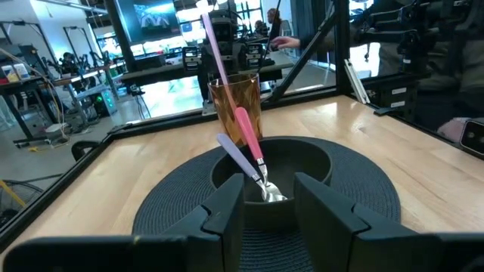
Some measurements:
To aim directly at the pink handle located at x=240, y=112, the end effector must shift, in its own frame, down.
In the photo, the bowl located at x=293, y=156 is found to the right of the gripper.
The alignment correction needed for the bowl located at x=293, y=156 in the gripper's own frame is 6.0 centimeters to the right and 9.0 centimeters down.
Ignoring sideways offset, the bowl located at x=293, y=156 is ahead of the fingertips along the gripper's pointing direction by 22.9 centimeters.
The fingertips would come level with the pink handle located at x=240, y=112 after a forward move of 28.2 centimeters.
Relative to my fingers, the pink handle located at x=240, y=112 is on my left.
